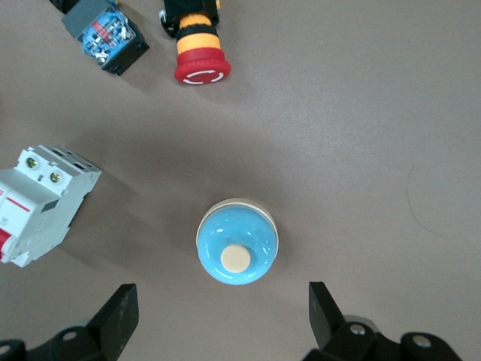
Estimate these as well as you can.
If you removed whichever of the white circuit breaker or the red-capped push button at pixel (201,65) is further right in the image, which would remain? the white circuit breaker
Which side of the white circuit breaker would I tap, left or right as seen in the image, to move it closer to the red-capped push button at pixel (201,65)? left
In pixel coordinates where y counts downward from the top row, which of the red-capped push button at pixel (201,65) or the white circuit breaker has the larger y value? the white circuit breaker
